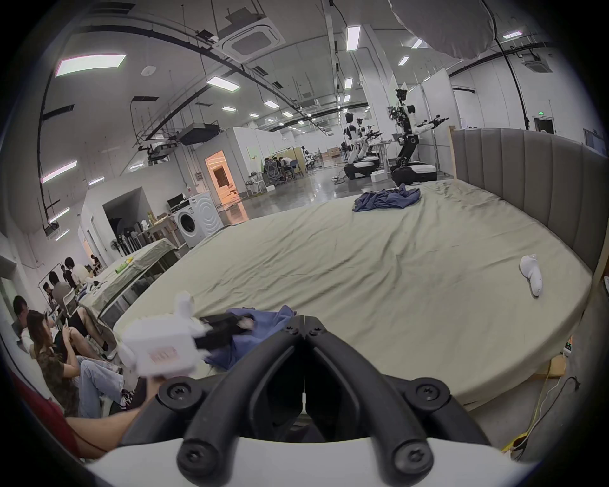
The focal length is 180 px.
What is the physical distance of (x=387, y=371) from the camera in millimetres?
223

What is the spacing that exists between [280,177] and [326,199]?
4.410 m

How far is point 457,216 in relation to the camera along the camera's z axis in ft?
1.756

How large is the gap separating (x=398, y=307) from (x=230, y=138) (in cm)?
809.3

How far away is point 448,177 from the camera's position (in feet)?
7.767

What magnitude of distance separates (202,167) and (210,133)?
1.694 metres

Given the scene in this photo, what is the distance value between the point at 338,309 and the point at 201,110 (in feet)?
31.531

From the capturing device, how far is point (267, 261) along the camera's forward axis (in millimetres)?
668

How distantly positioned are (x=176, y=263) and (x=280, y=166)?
665.4 cm

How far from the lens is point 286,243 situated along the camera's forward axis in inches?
30.09

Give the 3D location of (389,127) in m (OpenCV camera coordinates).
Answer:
(2.754, -3.744, 4.636)

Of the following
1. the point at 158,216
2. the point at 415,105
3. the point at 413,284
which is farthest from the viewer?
the point at 158,216

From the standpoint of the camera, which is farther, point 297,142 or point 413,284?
point 297,142

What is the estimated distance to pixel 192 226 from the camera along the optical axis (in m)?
2.755

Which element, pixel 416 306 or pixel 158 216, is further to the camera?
pixel 158 216

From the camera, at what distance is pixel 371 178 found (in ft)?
10.837

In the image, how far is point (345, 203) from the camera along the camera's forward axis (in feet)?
3.403

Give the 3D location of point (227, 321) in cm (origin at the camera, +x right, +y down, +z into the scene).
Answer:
(-13.2, 13.2, 27.3)

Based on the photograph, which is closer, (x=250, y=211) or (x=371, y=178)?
(x=371, y=178)

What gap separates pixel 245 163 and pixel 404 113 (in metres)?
6.437

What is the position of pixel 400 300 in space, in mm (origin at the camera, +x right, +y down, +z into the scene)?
(206, 122, 340)

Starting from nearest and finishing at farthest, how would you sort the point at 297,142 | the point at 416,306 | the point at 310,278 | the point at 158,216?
the point at 416,306 < the point at 310,278 < the point at 158,216 < the point at 297,142

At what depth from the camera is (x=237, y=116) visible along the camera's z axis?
677.1 centimetres
